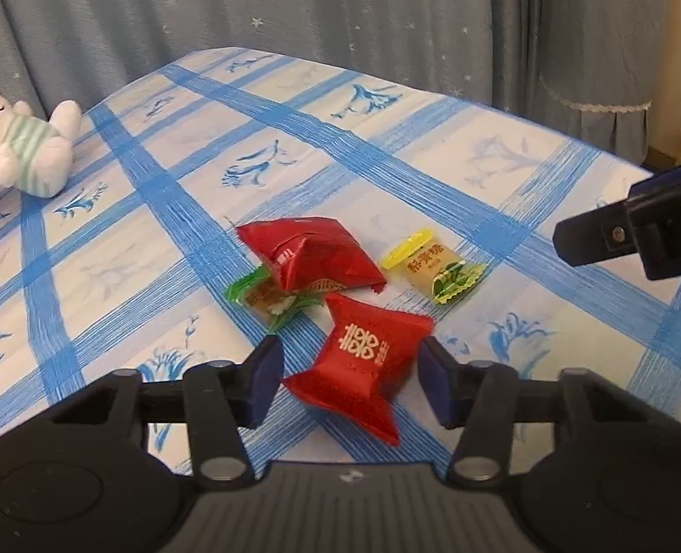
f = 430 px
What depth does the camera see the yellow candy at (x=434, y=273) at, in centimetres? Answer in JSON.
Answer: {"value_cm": 19.5}
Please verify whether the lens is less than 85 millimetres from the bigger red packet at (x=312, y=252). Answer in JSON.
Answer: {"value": false}
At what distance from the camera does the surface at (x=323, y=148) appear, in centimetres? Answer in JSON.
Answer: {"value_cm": 29.4}
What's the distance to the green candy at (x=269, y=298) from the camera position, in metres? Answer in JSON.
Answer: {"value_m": 0.199}
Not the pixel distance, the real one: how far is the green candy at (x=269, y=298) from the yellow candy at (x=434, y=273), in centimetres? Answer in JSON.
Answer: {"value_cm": 7.6}
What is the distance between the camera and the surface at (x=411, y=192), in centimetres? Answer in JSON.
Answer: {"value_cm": 24.9}
